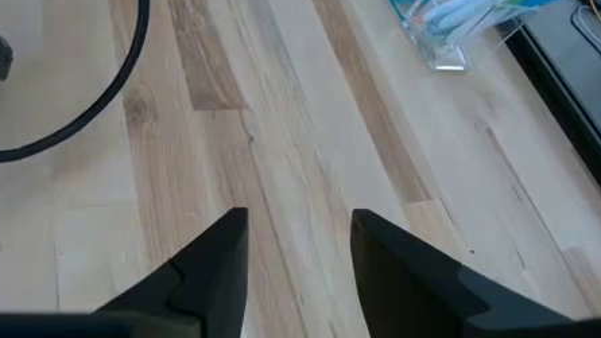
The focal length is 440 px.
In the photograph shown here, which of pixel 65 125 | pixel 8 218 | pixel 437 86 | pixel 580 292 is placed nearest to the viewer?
pixel 8 218

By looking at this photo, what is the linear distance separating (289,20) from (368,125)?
11.2 cm

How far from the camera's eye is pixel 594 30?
2.90m

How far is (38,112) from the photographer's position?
0.779 feet

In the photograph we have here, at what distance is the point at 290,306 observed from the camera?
24.6 cm

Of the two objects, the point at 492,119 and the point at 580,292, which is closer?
the point at 580,292

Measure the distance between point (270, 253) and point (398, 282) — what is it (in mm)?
183

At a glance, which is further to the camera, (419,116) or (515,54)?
(515,54)

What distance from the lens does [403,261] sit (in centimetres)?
7.8

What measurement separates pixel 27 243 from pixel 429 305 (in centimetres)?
20.6

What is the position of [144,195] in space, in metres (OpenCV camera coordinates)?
(-0.088, 0.015, 0.241)

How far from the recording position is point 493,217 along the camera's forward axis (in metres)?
0.35

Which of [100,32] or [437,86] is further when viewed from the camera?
[437,86]

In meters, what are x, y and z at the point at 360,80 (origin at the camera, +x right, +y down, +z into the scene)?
(0.048, -0.073, 0.362)

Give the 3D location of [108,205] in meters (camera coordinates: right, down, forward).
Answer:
(-0.104, 0.020, 0.230)

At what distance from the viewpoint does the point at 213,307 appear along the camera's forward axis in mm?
64

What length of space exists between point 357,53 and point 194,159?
18.5cm

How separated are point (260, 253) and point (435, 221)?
0.14 metres

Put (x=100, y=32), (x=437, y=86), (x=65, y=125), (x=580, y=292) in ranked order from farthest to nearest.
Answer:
1. (x=437, y=86)
2. (x=580, y=292)
3. (x=100, y=32)
4. (x=65, y=125)

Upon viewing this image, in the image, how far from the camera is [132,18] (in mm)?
298

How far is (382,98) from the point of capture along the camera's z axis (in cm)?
36.2

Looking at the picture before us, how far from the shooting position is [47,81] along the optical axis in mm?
249

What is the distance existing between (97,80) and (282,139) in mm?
126
